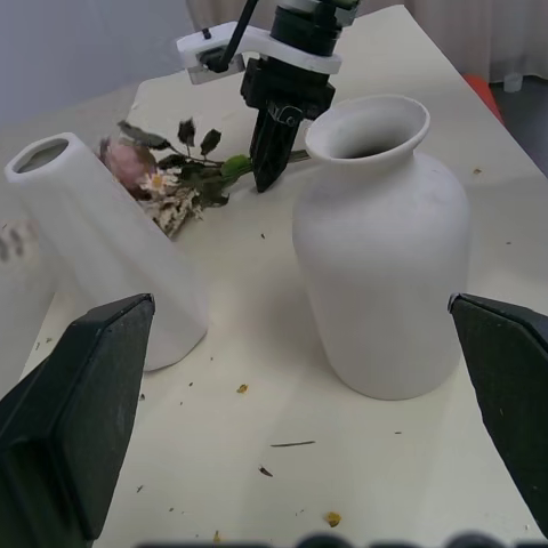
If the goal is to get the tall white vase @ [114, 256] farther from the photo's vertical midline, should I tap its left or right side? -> Right.
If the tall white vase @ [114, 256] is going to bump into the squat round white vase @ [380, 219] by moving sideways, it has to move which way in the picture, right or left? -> Right.
